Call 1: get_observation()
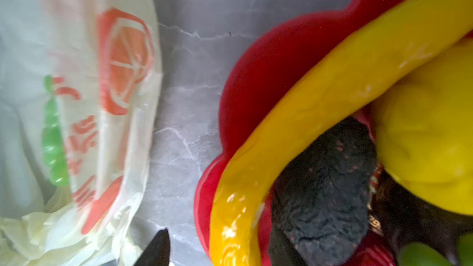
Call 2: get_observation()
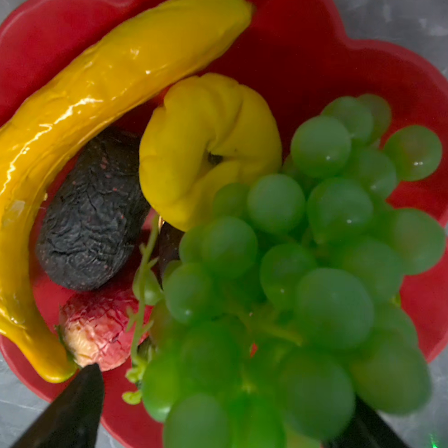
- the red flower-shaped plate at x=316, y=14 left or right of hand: Right.
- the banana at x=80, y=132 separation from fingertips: 0.101 m.
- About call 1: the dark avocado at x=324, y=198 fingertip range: 0.058 m.
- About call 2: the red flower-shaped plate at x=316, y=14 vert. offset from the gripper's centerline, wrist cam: Up: 0.096 m.
